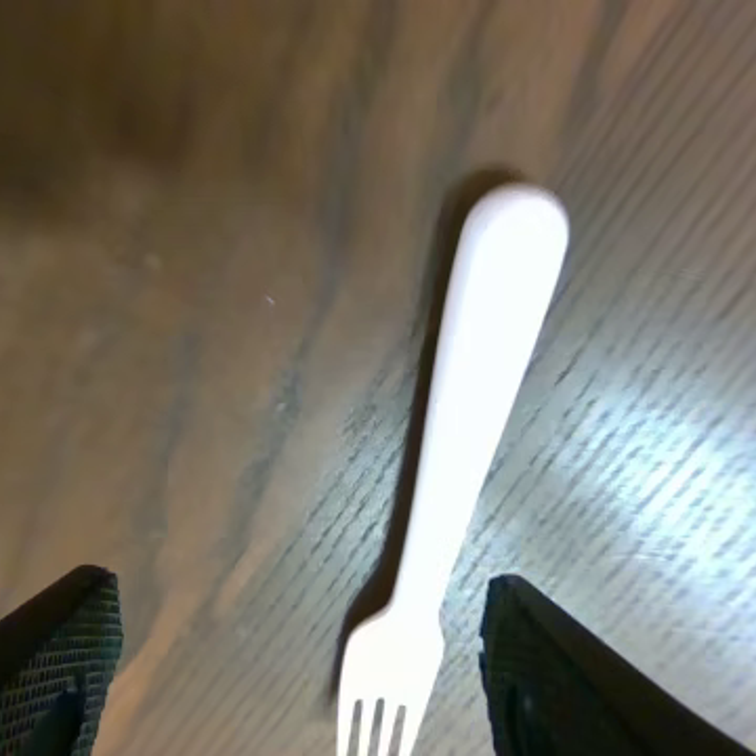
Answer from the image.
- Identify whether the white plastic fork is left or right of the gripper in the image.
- Pretty sure it's right.
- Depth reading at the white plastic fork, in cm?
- Somewhere near 14.2 cm.
